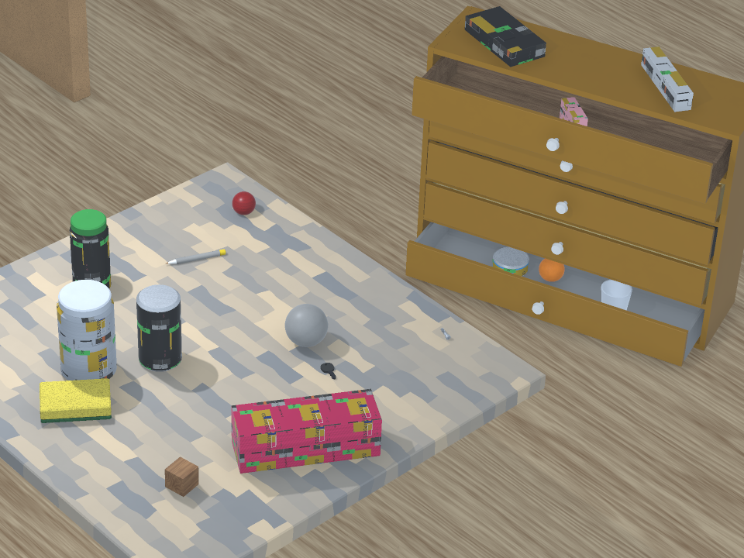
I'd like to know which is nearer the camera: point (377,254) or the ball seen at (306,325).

Between point (377,254) and the ball seen at (306,325), the one that comes first in depth is the ball seen at (306,325).

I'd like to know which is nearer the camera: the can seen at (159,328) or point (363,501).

Between the can seen at (159,328) and point (363,501), the one that comes first in depth is the can seen at (159,328).

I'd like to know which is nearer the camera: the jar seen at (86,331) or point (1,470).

Between the jar seen at (86,331) and point (1,470), the one that comes first in depth is the jar seen at (86,331).

